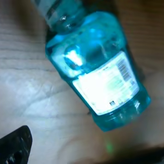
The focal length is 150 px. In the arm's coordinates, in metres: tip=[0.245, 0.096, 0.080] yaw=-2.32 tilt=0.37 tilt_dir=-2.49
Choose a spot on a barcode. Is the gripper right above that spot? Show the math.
Barcode: at (124, 70)
Spot straight below the gripper: (80, 89)
Offset right in the image ~ 0.046 m
Offset up in the image ~ 0.014 m
Image right, in the arm's axes = (cos(yaw), sin(yaw)) = (cos(-2.32), sin(-2.32)) = (-0.681, -0.732)
Image up, in the arm's axes = (-sin(yaw), cos(yaw)) = (0.732, -0.681)
Move = offset right * image right + offset up * image up = 0.046 * (-0.681, -0.732) + 0.014 * (0.732, -0.681) = (-0.021, -0.043) m
Target = tip + move = (0.245, 0.096) + (-0.021, -0.043) = (0.224, 0.053) m
Length of the move = sqrt((-0.021)**2 + (-0.043)**2) = 0.048 m
Lined up (within 0.02 m)? 0.048 >= 0.02, so no
